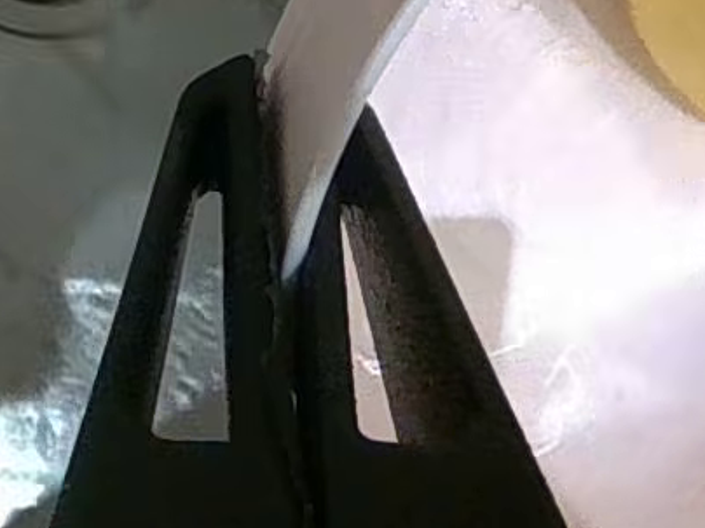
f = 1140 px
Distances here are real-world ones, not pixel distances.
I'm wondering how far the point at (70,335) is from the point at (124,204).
6.1 centimetres
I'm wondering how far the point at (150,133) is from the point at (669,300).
32.0 centimetres
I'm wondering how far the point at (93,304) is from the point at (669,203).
31.5 centimetres
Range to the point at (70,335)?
46.6 centimetres
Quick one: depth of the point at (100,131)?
48.3 centimetres
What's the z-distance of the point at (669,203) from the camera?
20.2 centimetres
